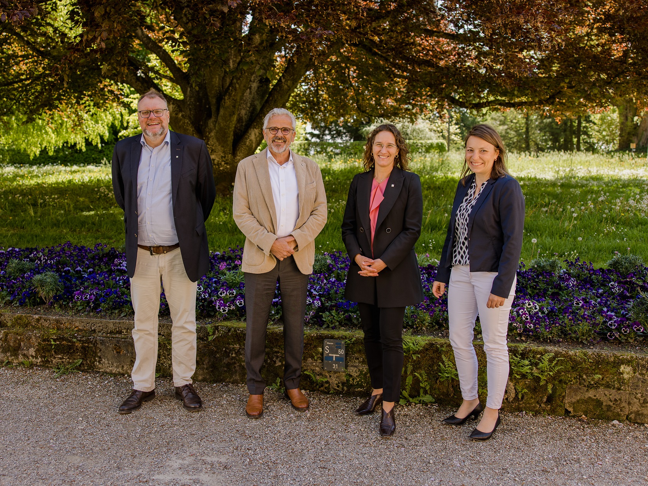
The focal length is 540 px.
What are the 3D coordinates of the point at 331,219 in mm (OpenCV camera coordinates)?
(121, -369, 8440)

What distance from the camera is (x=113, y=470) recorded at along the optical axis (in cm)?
312

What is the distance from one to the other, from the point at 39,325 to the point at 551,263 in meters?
4.73

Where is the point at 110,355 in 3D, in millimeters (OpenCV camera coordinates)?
(-1778, 932, 4475)

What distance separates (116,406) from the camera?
3.96 m

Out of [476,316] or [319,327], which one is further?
[319,327]

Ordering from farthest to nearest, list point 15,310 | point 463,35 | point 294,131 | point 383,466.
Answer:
point 463,35 > point 15,310 > point 294,131 > point 383,466

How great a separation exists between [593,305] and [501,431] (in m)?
1.42

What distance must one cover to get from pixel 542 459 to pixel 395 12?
674 centimetres

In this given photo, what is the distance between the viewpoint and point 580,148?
39171 mm

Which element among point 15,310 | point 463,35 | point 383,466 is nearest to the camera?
point 383,466

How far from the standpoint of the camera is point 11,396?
409 cm

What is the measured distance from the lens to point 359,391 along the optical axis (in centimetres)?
415

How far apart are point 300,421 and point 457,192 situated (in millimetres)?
1951

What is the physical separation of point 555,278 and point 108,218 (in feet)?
23.5

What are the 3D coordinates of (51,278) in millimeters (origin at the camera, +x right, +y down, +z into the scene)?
(-2427, 314, 4783)

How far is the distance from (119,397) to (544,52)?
8.95 metres

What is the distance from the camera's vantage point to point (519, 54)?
8.28 metres

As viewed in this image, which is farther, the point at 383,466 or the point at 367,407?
the point at 367,407

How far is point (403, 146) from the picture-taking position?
3.73 metres

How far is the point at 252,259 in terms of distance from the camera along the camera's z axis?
379 cm

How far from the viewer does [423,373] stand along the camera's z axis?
13.1ft

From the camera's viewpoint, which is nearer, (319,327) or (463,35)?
(319,327)
